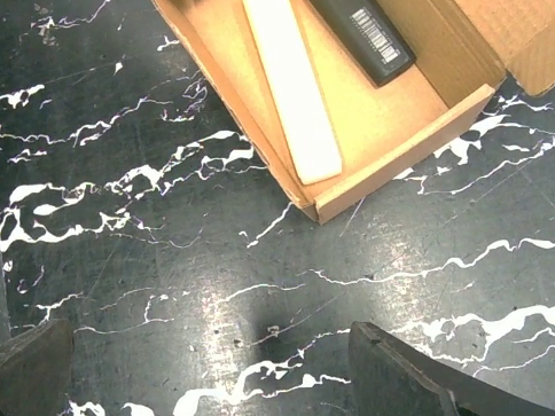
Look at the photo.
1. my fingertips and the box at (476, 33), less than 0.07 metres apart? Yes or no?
no
